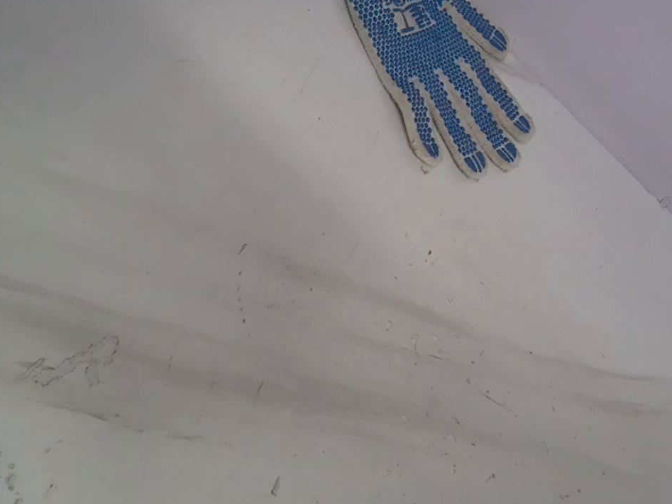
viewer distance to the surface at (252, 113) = 30 centimetres
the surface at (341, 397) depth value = 26 centimetres
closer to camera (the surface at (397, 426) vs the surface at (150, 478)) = the surface at (150, 478)
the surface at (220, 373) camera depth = 23 centimetres
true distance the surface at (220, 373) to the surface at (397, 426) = 11 centimetres
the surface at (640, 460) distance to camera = 36 centimetres
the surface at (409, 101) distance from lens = 36 centimetres
